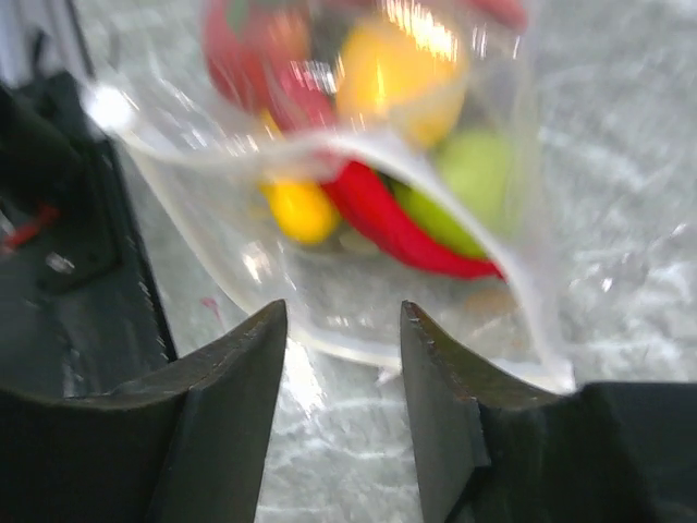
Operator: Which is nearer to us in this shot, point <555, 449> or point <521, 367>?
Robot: point <555, 449>
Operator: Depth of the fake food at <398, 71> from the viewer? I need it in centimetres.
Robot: around 21.4 centimetres
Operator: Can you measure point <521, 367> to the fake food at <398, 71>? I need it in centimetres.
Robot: around 17.3 centimetres
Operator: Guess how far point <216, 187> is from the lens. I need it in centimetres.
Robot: around 31.0 centimetres
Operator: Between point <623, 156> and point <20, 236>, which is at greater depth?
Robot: point <20, 236>
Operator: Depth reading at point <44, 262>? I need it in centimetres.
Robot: around 30.2 centimetres
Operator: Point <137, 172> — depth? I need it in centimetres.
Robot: around 32.6 centimetres
